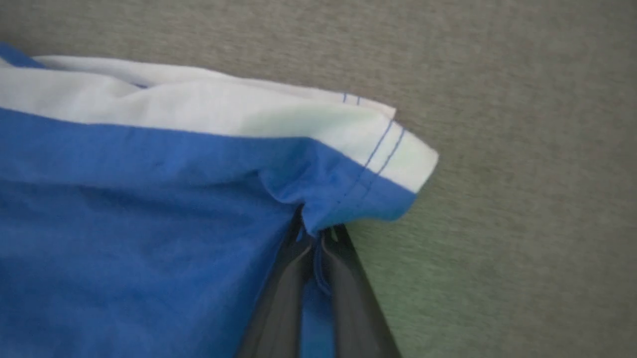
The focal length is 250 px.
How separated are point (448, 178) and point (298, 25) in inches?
3.34

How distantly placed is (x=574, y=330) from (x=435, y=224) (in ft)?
0.284

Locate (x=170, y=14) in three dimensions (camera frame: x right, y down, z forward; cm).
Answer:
(-5.7, -6.4, 9.4)

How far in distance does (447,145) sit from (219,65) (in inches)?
3.74

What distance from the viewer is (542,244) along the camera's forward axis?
0.100m

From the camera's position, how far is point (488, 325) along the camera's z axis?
0.340 feet

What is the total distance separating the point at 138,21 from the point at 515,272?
18.5 cm

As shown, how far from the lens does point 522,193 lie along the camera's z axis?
0.099 metres

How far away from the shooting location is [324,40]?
0.095 metres

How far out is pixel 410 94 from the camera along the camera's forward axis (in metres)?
0.097

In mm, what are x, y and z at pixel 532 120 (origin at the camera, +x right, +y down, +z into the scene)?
(89, -24, 99)

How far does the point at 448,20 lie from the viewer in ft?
0.318

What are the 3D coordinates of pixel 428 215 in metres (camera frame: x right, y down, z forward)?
(0.045, 0.015, 0.099)

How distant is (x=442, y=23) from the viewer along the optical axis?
97 mm

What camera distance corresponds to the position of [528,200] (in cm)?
9.9

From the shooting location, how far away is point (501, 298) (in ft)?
0.336

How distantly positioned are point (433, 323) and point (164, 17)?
167mm

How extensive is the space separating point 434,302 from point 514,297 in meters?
0.035
